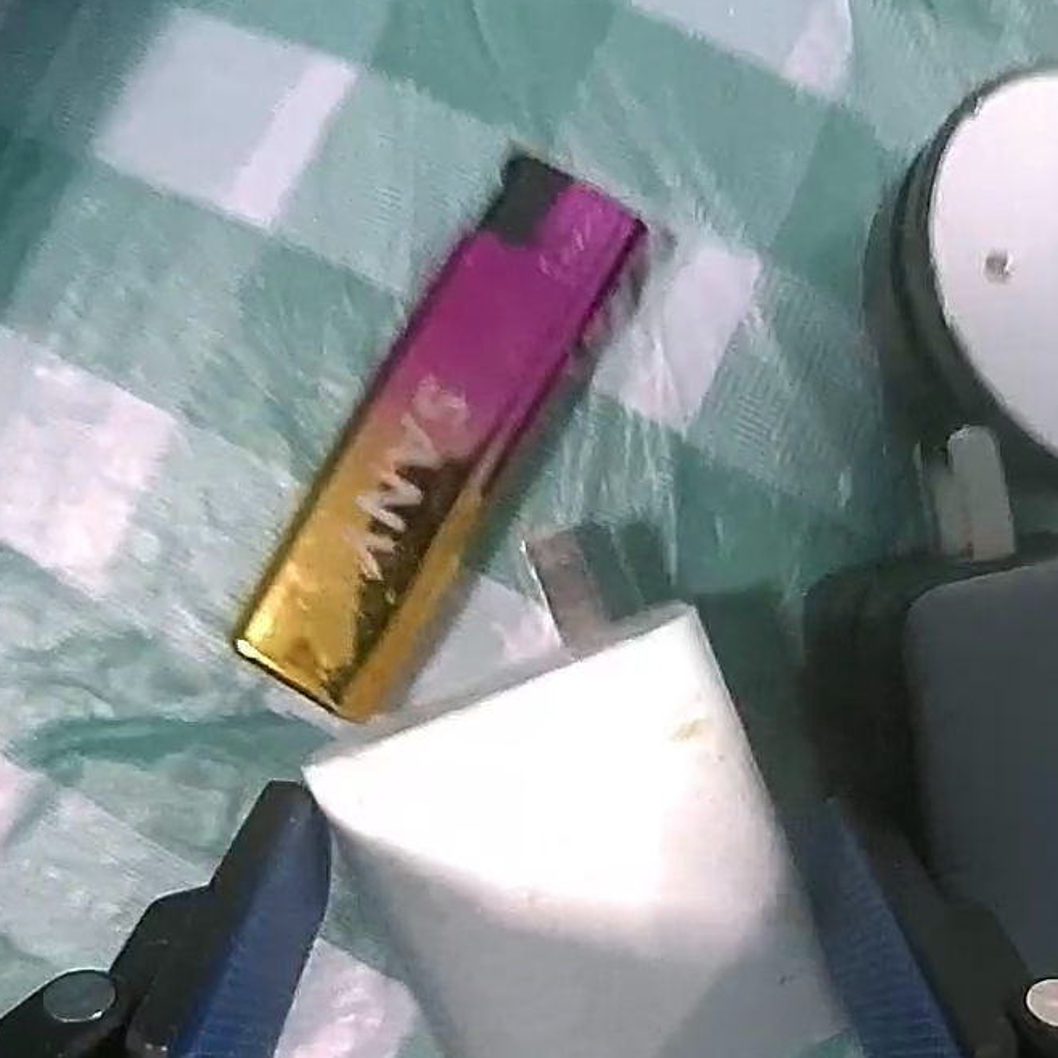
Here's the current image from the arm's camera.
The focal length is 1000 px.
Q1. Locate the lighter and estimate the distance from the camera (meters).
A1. column 451, row 436, 0.128 metres

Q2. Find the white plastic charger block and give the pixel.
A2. column 595, row 870

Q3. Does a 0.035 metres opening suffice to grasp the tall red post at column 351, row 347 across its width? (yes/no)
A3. can't see any tall red post

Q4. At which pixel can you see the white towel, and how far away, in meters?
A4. not in this picture

